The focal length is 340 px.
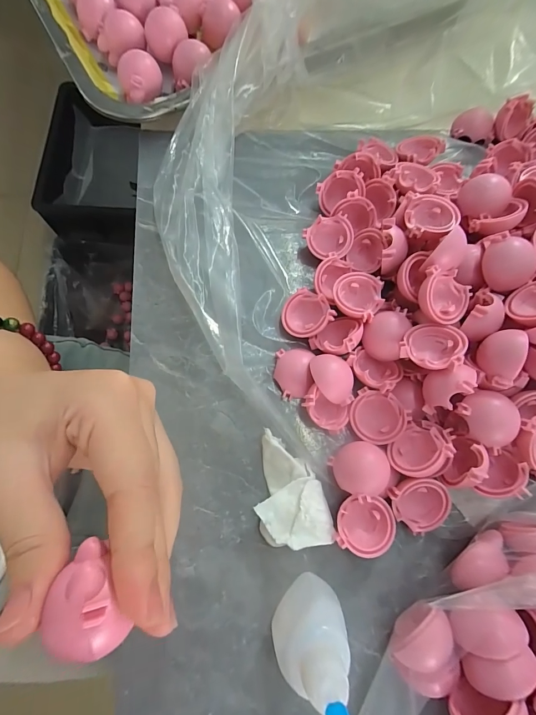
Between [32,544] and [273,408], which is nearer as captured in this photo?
[32,544]

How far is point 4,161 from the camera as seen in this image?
154.7cm

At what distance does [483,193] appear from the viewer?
0.687 feet

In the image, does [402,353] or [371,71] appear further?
[371,71]

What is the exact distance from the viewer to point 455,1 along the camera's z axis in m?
0.260

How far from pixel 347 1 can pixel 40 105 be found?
5.782 ft

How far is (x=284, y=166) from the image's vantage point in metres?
0.241

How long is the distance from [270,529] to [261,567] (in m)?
0.024

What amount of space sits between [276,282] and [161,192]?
3.64 inches

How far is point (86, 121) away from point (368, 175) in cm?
105.6

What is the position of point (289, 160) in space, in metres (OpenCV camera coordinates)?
(0.016, -0.140, 0.242)

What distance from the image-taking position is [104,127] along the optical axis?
0.955 m

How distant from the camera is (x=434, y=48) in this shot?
0.828ft

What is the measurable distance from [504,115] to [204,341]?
0.269 m

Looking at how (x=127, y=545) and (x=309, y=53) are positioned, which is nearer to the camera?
(x=127, y=545)

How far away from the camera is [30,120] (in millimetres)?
1463

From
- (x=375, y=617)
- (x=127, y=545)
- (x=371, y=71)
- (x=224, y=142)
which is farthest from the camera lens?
(x=371, y=71)

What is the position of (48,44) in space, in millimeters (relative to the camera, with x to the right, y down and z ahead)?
(-818, -1168, 1265)

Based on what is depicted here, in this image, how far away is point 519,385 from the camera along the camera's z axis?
18.2cm

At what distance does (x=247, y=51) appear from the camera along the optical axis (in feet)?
0.707

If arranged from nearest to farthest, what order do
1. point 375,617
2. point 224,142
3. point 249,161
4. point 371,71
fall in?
1. point 375,617
2. point 224,142
3. point 249,161
4. point 371,71

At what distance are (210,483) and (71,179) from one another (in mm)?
1068

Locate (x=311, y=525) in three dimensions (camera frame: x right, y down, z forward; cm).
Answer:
(2.3, 8.8, 17.8)
